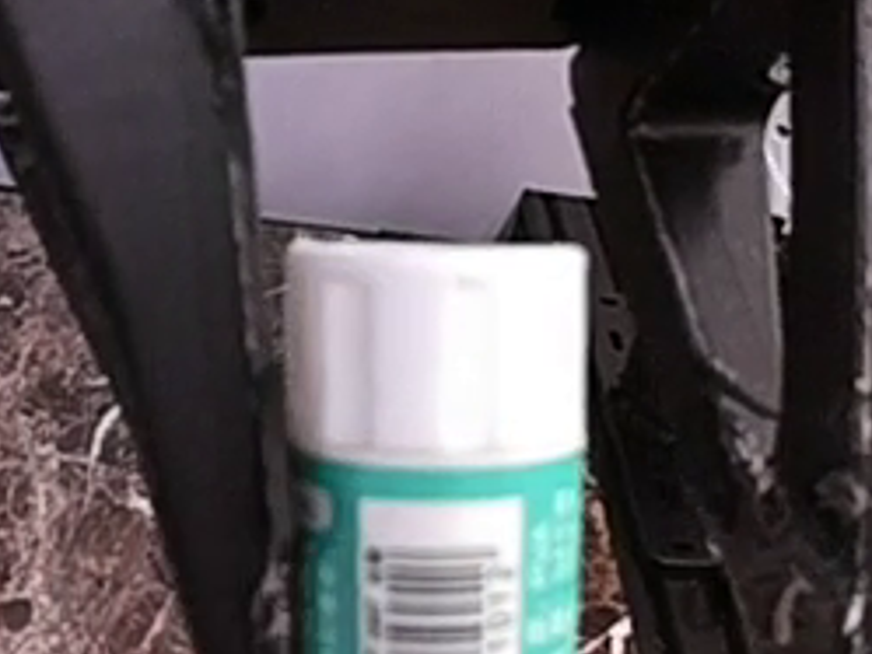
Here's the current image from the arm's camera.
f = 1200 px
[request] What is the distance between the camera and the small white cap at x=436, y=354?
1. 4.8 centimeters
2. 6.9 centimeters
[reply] 2.
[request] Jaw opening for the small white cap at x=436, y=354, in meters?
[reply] 0.013 meters
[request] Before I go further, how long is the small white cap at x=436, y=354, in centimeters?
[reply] 1.8 centimeters
